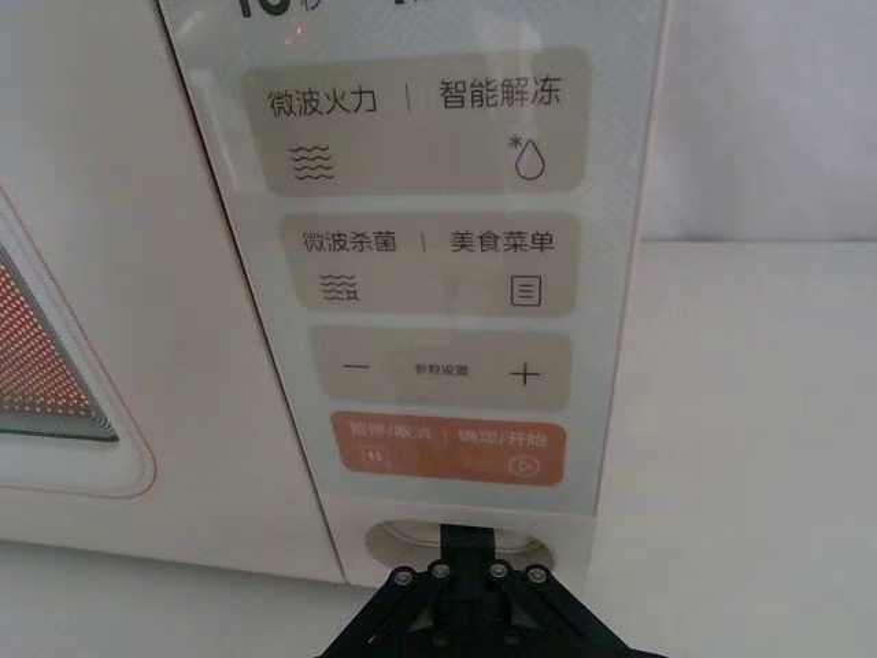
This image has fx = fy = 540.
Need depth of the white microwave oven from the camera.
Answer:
around 11.5 cm
